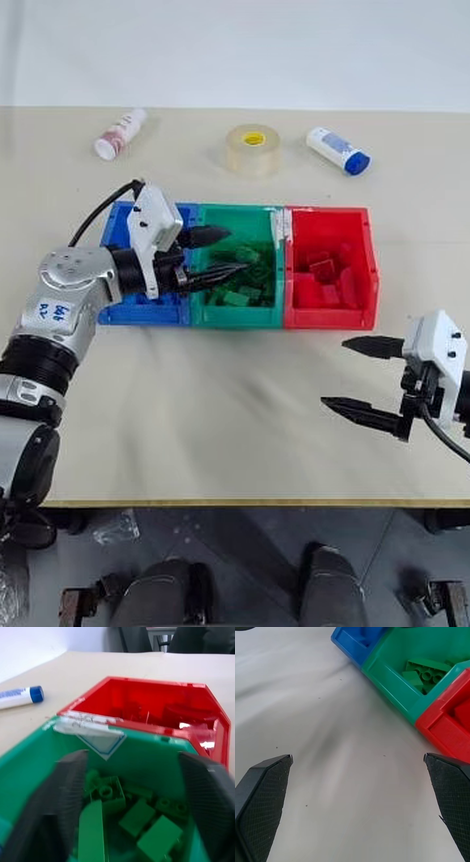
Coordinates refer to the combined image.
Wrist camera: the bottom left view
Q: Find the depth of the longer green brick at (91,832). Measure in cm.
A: 14.7
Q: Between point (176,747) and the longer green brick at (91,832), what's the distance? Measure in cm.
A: 9.6
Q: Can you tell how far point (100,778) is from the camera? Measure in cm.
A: 21.3
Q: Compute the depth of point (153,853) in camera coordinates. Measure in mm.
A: 135
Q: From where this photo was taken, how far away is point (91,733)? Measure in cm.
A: 19.4
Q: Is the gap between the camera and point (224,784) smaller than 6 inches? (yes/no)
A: yes
